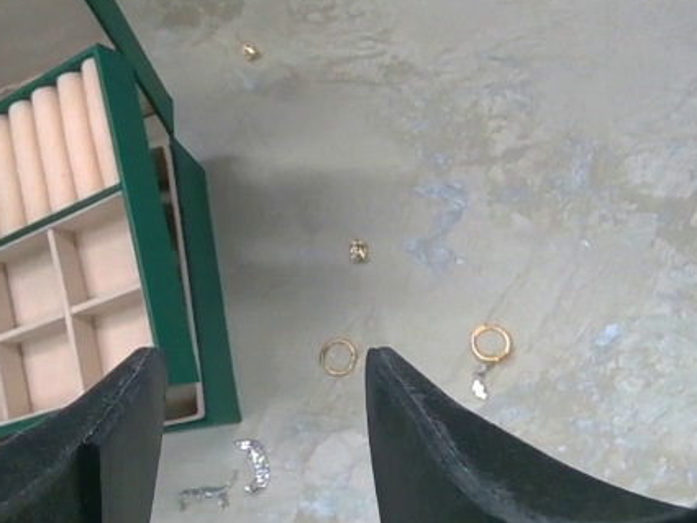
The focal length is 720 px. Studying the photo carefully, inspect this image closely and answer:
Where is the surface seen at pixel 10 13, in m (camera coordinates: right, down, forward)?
(-0.170, -0.125, 0.346)

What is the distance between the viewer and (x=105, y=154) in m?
0.309

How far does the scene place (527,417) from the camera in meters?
0.420

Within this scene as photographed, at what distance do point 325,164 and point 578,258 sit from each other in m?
0.164

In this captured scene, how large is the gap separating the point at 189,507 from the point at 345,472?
0.100 meters

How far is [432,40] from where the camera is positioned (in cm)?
47.6

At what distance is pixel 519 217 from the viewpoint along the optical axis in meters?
0.445

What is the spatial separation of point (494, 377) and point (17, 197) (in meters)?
0.281

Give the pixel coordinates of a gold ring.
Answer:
(337, 356)

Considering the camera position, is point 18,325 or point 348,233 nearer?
point 18,325

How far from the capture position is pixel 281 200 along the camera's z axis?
18.30 inches

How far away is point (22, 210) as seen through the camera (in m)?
0.326

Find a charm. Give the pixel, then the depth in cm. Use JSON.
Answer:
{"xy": [491, 345], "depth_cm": 43.1}

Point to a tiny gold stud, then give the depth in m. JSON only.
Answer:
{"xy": [253, 51], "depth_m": 0.489}

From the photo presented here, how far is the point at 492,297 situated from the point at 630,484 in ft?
0.417

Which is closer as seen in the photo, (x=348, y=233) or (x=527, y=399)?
(x=527, y=399)

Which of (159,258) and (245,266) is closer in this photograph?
(159,258)

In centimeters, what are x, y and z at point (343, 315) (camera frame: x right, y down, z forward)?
(-0.4, 3.4, 44.5)

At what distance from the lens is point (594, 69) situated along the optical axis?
0.459 m

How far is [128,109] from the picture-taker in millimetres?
315
